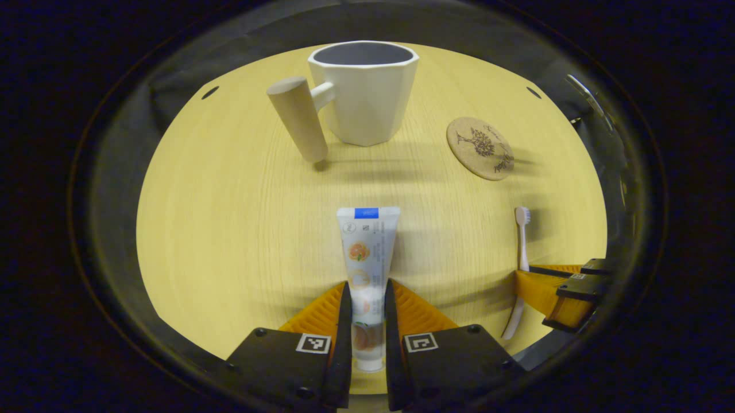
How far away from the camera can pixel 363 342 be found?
108 millimetres

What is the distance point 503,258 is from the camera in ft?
0.515

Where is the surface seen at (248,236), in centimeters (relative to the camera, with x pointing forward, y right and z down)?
(16.1, -12.6, 3.3)

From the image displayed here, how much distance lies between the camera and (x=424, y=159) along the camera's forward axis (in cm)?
18.3

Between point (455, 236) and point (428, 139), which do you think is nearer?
point (455, 236)

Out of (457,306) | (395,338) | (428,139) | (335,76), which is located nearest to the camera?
(395,338)

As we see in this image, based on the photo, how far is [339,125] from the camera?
158 mm

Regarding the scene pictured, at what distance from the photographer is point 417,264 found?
15.8 cm

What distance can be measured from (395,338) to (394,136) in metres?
0.208

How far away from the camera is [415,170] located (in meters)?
0.180

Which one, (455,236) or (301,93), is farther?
(455,236)

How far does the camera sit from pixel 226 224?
16.4 cm

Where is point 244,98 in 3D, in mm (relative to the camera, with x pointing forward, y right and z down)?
(217, -227, -232)

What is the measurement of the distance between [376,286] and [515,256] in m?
0.172

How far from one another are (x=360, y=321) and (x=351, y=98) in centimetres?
19.7

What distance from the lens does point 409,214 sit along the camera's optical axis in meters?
0.170

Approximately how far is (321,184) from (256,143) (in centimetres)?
11.9

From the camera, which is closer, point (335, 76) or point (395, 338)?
point (395, 338)

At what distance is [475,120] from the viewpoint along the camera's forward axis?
19.7 centimetres

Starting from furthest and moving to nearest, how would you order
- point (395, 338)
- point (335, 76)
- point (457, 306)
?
point (457, 306)
point (335, 76)
point (395, 338)

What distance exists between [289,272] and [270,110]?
24.7cm

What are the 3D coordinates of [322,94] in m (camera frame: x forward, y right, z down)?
(0.106, -0.033, -0.094)

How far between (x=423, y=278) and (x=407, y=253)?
3.3 cm
